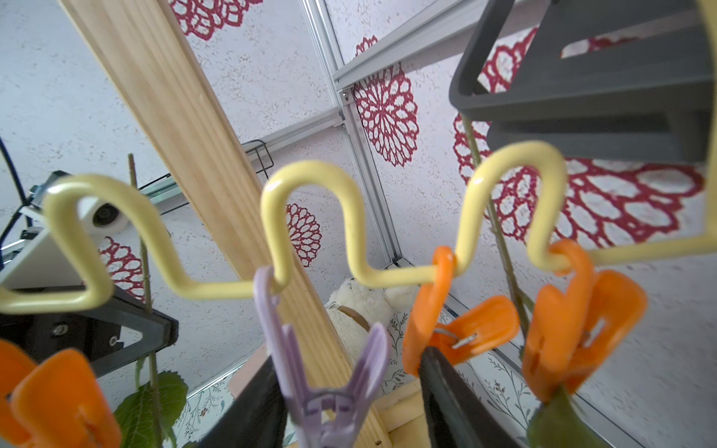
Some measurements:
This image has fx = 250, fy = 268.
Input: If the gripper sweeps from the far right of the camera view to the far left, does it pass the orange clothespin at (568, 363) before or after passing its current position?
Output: before
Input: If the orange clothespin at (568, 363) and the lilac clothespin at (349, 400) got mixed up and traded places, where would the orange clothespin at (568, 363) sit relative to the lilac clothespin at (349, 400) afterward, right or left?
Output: left
